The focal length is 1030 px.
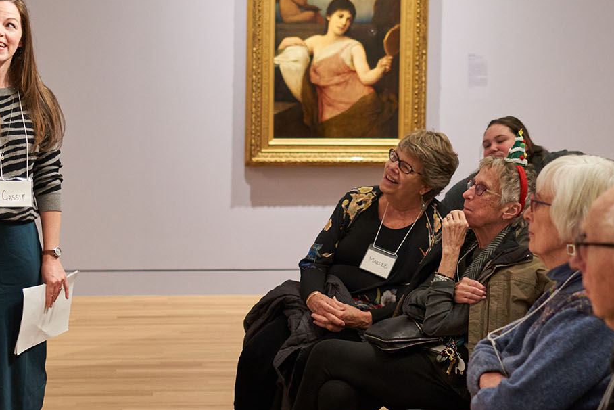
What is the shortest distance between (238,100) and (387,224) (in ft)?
12.8

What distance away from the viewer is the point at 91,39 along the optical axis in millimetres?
7800

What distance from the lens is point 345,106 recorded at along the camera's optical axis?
8.04 metres

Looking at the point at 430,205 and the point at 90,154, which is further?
the point at 90,154

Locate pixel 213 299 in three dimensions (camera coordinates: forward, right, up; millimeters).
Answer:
(7967, -726, -729)

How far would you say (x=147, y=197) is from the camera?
314 inches

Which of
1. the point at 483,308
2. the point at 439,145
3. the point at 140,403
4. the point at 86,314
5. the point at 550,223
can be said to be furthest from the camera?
the point at 86,314

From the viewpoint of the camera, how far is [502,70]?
8262 mm

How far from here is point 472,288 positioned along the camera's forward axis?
3545mm

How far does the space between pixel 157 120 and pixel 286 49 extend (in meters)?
1.15

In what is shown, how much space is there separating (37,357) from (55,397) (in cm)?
146

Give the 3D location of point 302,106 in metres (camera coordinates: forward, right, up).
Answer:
(8.00, -0.04, 0.77)

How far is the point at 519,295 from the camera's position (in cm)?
340

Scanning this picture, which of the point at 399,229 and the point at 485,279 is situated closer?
the point at 485,279

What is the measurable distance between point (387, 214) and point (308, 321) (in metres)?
0.58

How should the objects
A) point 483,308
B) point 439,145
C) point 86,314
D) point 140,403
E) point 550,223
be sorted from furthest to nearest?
1. point 86,314
2. point 140,403
3. point 439,145
4. point 483,308
5. point 550,223

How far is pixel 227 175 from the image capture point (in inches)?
317

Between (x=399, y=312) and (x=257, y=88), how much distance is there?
4198 millimetres

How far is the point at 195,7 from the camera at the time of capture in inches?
310

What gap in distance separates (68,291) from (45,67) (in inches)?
156

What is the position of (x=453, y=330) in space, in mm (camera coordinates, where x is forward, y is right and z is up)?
(3597, 503, -431)

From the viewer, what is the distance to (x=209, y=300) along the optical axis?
7915mm

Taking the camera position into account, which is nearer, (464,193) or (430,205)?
(464,193)
